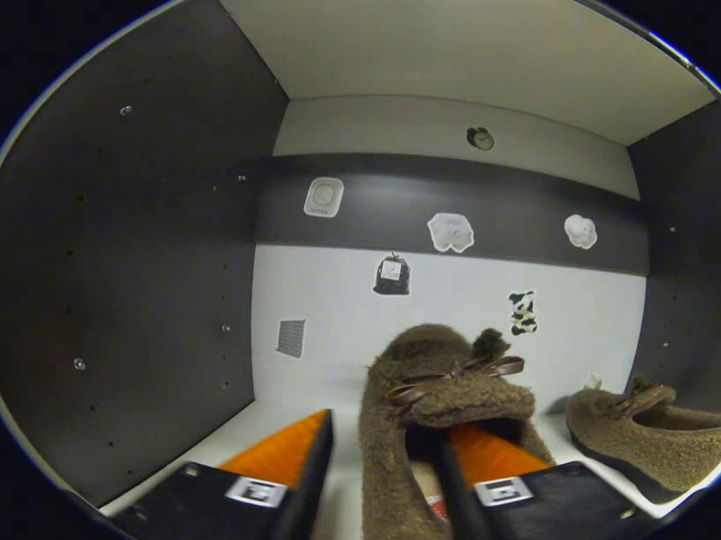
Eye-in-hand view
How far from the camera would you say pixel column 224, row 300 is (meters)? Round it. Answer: It's roughly 0.24 meters from the lens.
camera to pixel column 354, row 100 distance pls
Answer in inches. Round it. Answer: 11 inches or so.
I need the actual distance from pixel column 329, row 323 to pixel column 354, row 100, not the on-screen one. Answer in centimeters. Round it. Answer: Somewhere around 29 centimeters.
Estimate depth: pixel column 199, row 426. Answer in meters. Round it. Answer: Looks like 0.18 meters.
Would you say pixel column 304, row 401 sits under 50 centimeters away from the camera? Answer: Yes
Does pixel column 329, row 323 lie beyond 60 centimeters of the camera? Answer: No
